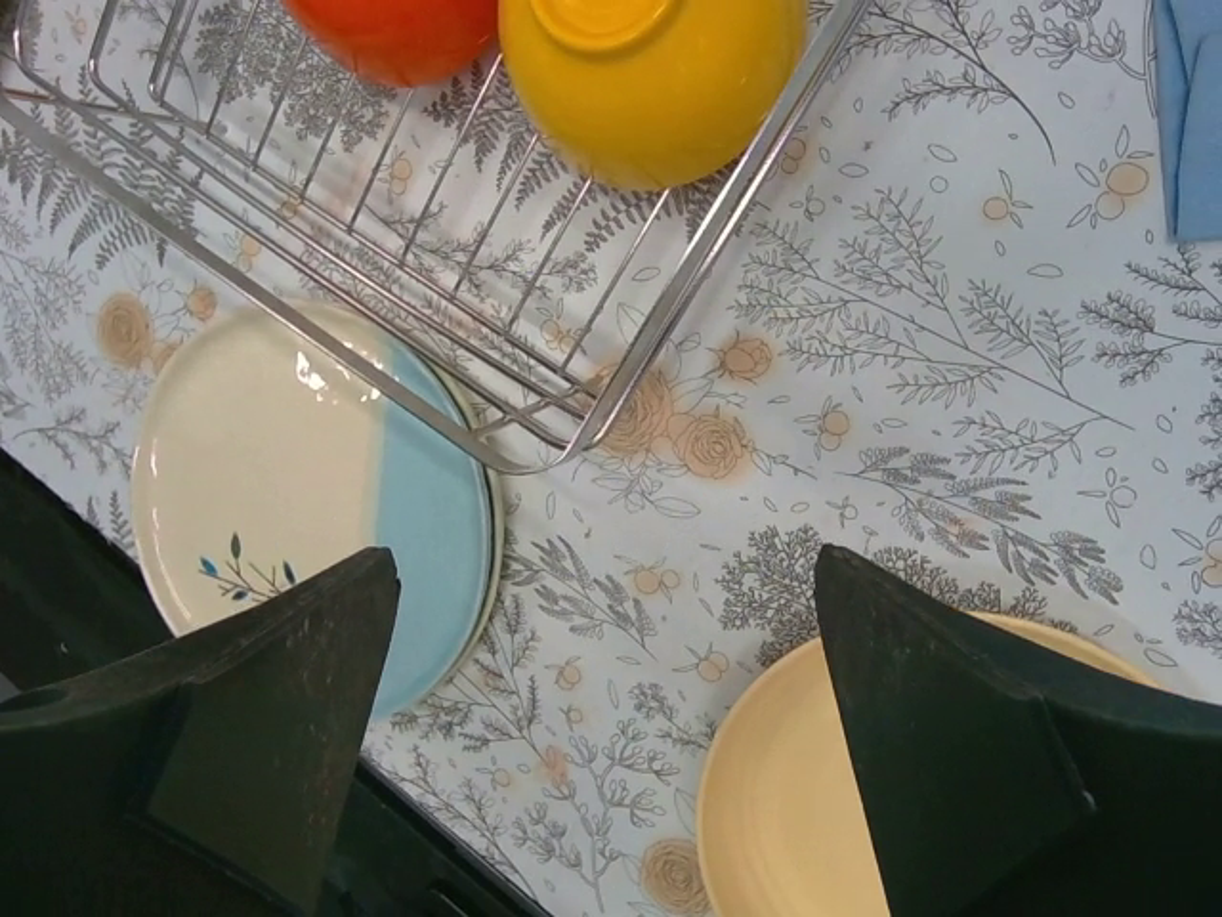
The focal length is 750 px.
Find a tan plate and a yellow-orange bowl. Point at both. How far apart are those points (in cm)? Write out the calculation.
Tan plate: at (783, 835), depth: about 32.3 cm
Yellow-orange bowl: at (646, 90), depth: about 23.5 cm
Difference across the image: about 28.6 cm
Depth difference = 32.3 - 23.5 = 8.8 cm
Straight-line distance = sqrt(difference across the image^2 + depth difference^2) = sqrt(28.6^2 + 8.8^2) = 29.9 cm
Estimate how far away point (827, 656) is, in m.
0.140
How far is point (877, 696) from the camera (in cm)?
11.4
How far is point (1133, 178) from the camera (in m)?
0.261
